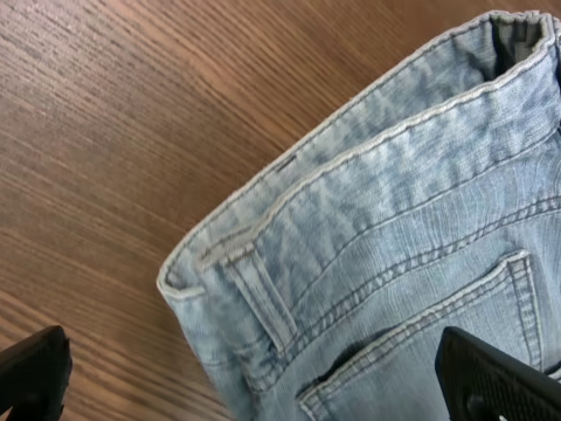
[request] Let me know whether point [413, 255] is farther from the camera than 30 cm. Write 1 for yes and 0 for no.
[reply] 0
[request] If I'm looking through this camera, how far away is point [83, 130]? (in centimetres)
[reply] Roughly 15.6 cm.
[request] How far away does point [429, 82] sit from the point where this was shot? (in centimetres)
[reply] Roughly 18.6 cm.
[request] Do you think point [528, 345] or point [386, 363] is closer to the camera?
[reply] Point [386, 363].
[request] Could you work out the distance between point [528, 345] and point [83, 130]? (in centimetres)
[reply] Roughly 27.3 cm.
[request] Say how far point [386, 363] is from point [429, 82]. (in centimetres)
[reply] Roughly 14.3 cm.
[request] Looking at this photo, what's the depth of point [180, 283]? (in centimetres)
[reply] Roughly 15.7 cm.
